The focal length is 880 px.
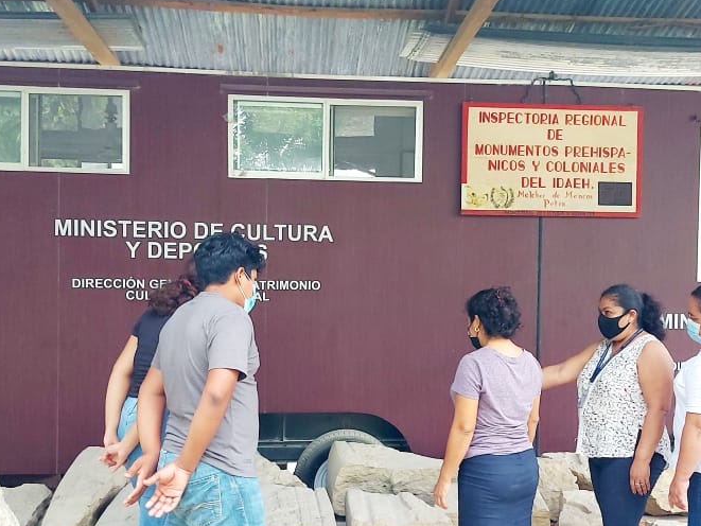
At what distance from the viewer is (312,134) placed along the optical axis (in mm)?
5500

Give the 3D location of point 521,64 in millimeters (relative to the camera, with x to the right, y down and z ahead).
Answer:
(1074, -1243, 5579)

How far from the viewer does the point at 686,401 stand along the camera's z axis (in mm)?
3420

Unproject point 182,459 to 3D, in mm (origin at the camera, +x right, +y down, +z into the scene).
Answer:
(-496, 584, 2602)

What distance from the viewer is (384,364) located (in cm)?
547

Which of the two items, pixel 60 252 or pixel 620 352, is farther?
pixel 60 252

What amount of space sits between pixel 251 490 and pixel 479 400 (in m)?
1.00

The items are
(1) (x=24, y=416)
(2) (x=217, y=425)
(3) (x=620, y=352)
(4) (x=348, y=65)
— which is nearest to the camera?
(2) (x=217, y=425)

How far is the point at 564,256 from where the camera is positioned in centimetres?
560

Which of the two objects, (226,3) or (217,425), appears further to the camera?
(226,3)

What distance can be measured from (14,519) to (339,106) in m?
3.02

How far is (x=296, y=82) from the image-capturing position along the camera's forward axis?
17.9 feet

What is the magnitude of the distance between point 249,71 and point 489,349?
14.6ft

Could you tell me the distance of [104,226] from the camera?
5.37 m

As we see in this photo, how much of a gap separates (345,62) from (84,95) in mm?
2095

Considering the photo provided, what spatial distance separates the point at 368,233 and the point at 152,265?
133 cm

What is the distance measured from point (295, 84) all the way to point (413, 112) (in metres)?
0.75

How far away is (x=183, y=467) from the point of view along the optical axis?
2.60 metres

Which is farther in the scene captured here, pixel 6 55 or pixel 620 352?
pixel 6 55

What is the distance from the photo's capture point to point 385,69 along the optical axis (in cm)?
680

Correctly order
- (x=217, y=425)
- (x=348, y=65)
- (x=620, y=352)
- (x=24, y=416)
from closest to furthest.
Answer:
(x=217, y=425), (x=620, y=352), (x=24, y=416), (x=348, y=65)

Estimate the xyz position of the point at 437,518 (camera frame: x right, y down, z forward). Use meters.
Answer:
(0.41, 1.21, 4.09)

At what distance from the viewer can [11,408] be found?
527 centimetres
